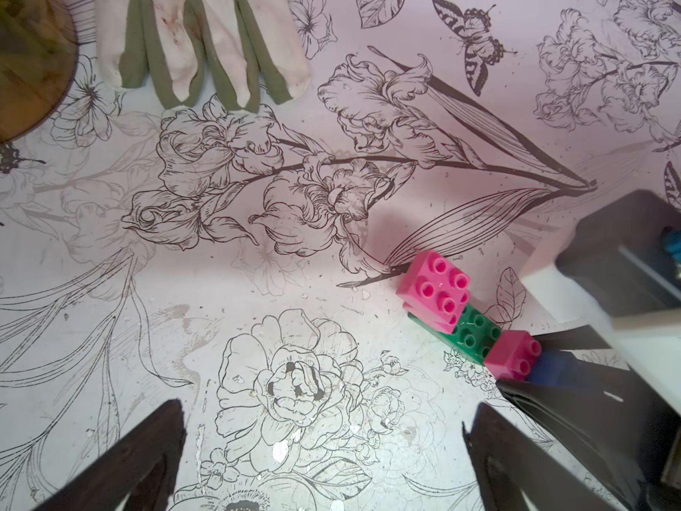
Operator: gripper has to go right for the pink brick near (513, 355)? Return a boolean.
Robot: true
Operator: gripper has to go right for the green brick near (475, 336)? Return a boolean.
Robot: true
Operator: From the fingertips, how far forward (along the gripper axis) is the pink brick near (513, 355), in cm? Leave out the unit.
Robot: 7.8
Operator: What advance is still needed to bring the fingertips level with the green brick near (475, 336), in cm? Leave out the unit.
Robot: 9.9
